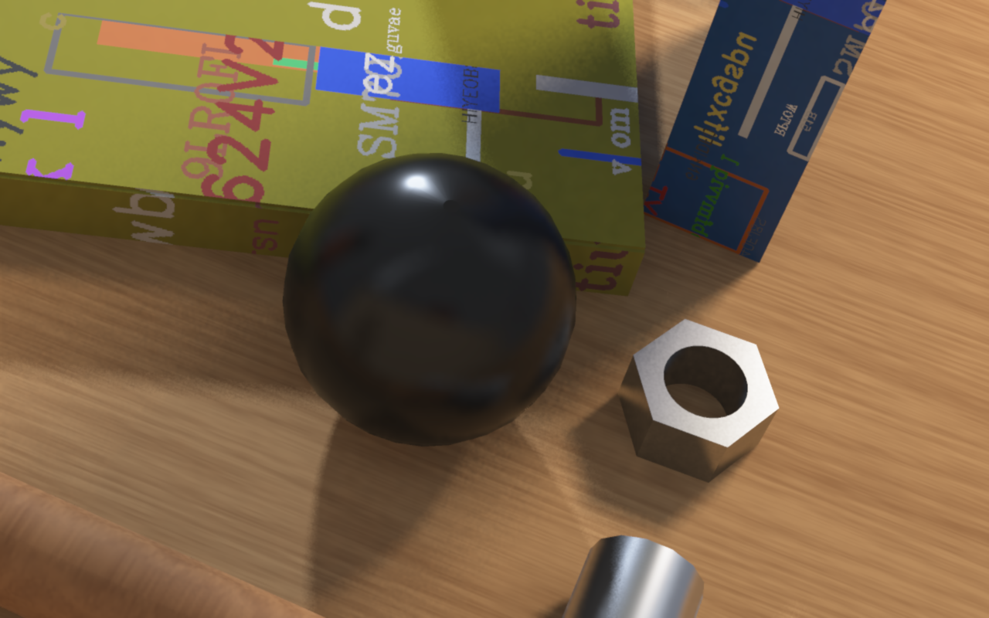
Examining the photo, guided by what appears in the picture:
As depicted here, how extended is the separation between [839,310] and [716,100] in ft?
0.235

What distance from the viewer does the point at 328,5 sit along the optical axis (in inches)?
17.26

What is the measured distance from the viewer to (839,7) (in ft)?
1.194

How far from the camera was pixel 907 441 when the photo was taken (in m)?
0.408

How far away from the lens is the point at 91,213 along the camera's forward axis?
39.7 centimetres

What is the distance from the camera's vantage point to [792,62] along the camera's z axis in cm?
38.0

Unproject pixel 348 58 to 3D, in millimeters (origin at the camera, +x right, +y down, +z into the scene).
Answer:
(-39, -67, 428)

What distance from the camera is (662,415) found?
1.245 feet

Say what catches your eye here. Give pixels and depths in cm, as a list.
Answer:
- ball [429,299]: 33.4 cm

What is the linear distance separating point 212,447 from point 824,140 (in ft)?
0.665

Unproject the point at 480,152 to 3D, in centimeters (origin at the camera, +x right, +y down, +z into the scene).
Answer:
(-0.3, -4.0, 41.6)

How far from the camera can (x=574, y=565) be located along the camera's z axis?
14.63 inches

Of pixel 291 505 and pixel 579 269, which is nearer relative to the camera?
pixel 291 505

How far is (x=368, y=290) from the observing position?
1.104ft

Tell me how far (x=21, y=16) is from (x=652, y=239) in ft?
0.575

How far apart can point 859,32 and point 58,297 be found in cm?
20.0

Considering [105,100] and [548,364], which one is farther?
[105,100]
